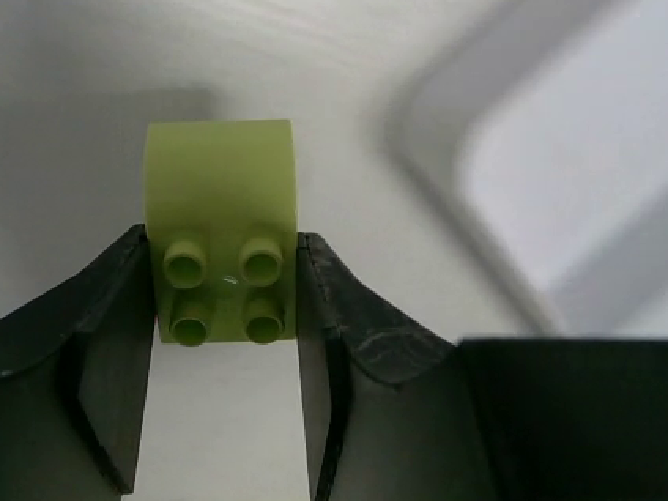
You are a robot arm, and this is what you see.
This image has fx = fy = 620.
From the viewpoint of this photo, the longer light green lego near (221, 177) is 5 inches away.
